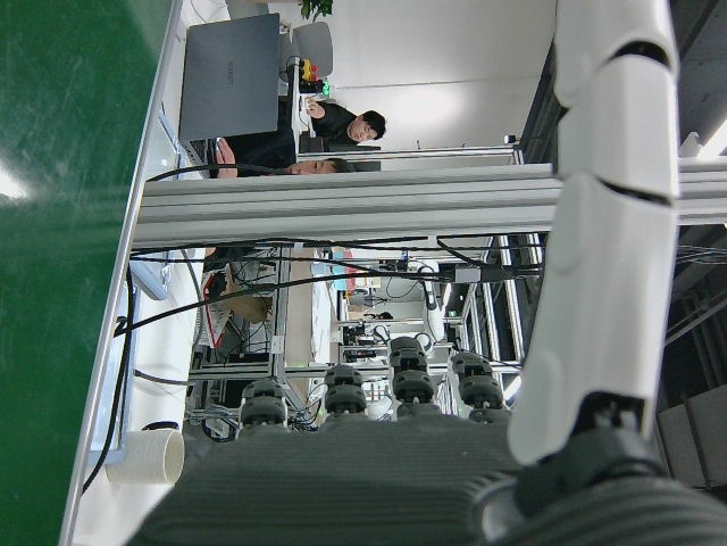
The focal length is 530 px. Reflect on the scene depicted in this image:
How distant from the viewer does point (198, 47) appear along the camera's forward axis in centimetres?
123.1

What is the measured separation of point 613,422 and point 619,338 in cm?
1.1

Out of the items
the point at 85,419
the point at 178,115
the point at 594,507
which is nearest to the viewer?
the point at 594,507

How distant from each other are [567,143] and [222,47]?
1299 mm

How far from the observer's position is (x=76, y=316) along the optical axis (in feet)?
0.903

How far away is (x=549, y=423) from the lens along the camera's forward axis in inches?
2.76

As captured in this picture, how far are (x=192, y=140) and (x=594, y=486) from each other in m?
1.214

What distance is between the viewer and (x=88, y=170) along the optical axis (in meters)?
0.292

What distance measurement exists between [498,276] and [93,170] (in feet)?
1.185

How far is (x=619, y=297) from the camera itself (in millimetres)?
67

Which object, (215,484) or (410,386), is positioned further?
(410,386)

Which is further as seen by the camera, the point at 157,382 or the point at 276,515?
the point at 157,382

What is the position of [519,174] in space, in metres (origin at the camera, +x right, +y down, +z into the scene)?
(0.148, -0.098, 0.505)

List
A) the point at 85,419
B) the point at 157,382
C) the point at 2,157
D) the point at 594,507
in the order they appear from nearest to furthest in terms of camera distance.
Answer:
the point at 594,507 → the point at 2,157 → the point at 85,419 → the point at 157,382

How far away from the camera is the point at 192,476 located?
0.282 ft

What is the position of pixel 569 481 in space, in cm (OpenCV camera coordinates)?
(2.6, 2.6, 6.6)

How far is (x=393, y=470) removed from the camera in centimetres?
8.6

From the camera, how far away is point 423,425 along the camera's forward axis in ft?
0.330

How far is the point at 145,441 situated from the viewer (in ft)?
2.802

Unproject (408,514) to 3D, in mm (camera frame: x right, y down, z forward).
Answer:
(6, 34, 75)

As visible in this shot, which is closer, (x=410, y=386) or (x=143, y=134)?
(x=410, y=386)

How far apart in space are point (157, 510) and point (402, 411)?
14.0 centimetres
